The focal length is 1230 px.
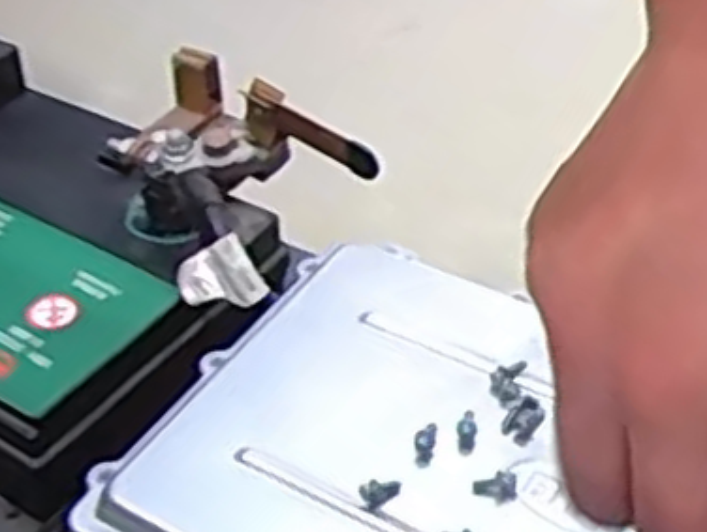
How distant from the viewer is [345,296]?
563 millimetres

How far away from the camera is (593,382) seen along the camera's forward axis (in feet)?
0.84

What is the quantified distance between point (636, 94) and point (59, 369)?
0.35 m

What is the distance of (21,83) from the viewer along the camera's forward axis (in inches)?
28.03

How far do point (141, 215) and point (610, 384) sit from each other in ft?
1.31

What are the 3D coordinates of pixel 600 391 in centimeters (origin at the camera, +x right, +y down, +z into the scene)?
(5.0, 2.6, 25.5)

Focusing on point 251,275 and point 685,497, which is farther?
point 251,275

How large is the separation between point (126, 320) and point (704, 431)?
375 millimetres

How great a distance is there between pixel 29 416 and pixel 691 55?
36.0cm

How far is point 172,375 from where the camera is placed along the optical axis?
587 millimetres

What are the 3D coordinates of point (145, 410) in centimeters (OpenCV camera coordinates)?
(-9.9, 6.9, 58.1)

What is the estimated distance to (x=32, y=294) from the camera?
578 mm

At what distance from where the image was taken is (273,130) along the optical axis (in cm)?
63.8

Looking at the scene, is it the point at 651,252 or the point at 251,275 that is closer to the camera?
the point at 651,252

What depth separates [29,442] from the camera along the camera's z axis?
0.52 m

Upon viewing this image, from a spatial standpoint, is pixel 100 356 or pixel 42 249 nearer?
pixel 100 356

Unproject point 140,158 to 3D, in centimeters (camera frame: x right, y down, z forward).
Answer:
(-11.3, -5.7, 64.6)

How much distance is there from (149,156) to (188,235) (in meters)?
0.06

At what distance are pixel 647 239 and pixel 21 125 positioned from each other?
51.9 cm

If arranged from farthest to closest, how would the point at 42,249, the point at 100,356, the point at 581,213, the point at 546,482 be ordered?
the point at 42,249 > the point at 100,356 > the point at 546,482 > the point at 581,213

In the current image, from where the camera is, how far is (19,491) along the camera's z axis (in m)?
0.56

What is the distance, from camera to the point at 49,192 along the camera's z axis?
0.64 m

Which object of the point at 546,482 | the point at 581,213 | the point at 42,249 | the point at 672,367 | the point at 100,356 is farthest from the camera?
the point at 42,249
